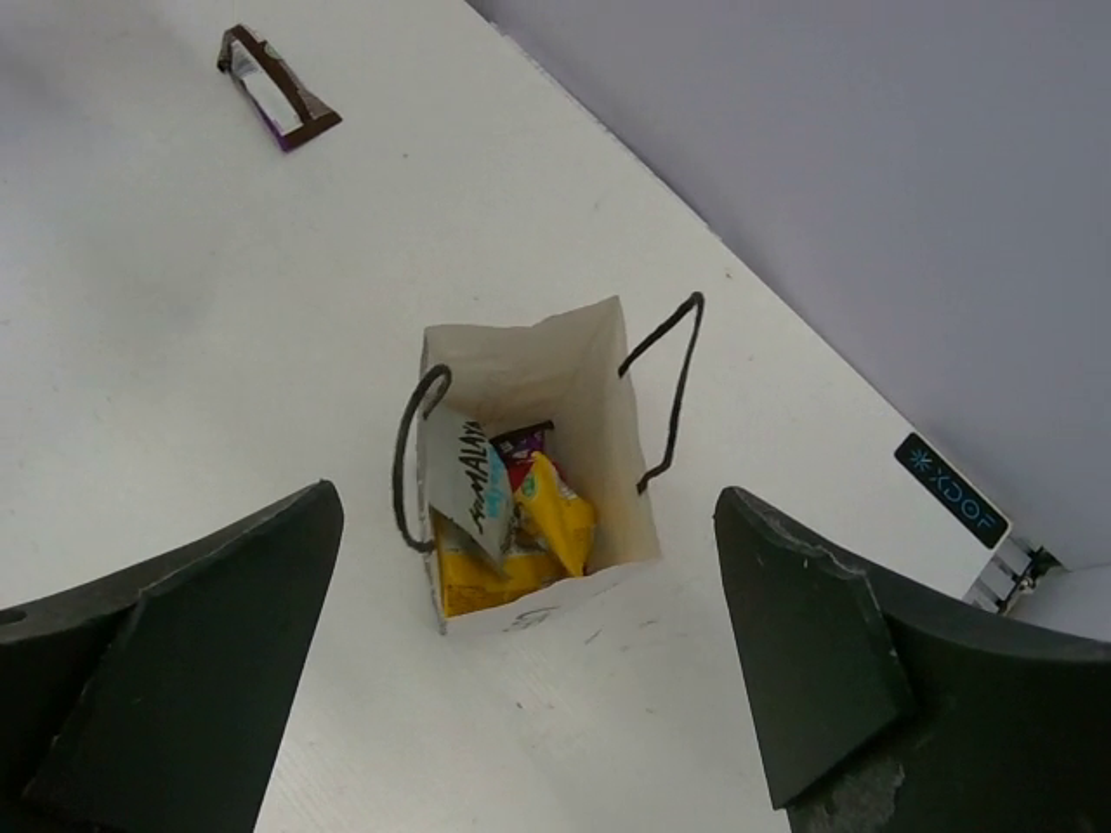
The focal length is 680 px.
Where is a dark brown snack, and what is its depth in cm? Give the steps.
Pixel: (290, 111)
Edges: (222, 41), (315, 136)
Span in the image = √((315 - 222)² + (136 - 41)²) = 133 px
True span ≈ 10.7 cm
Distance from the camera = focal length · true span / span in the image = 680 · 10.7 / 133 = 54.7 cm
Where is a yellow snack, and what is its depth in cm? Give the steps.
Pixel: (558, 516)
Edges: (523, 481), (590, 548)
Span in the image = √((590 - 523)² + (548 - 481)²) = 95 px
True span ≈ 5.0 cm
Distance from the camera = focal length · true span / span in the image = 680 · 5.0 / 95 = 35.8 cm
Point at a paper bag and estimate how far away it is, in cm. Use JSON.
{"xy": [558, 368], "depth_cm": 37.7}
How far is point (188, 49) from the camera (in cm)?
60.0
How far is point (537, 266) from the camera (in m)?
0.581
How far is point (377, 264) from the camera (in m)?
0.557
